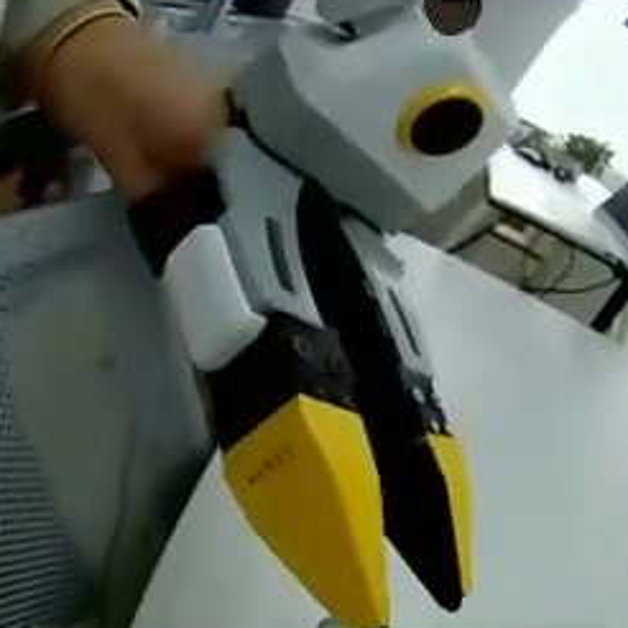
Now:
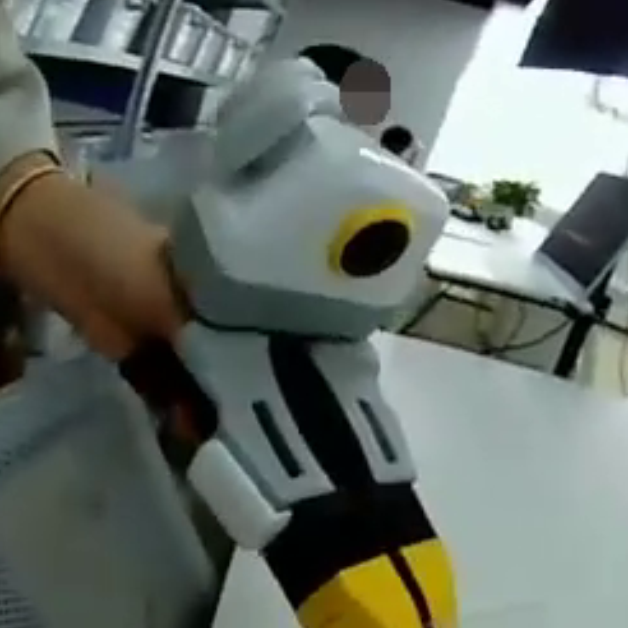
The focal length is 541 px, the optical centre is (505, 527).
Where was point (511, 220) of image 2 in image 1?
[578, 175]
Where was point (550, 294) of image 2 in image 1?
[603, 248]
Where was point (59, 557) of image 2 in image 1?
[56, 390]
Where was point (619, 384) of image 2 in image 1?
out of view
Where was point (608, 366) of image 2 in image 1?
out of view
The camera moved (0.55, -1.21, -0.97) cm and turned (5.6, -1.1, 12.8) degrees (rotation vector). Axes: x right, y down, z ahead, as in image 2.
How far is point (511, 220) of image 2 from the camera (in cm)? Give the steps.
Same point in image 1: (578, 175)
Lens distortion: too large to triangulate
Depth by eye ≈ 276.7 cm
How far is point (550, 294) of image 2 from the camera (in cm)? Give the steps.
Same point in image 1: (603, 248)
Lens distortion: too large to triangulate
Depth by eye ≈ 77.7 cm
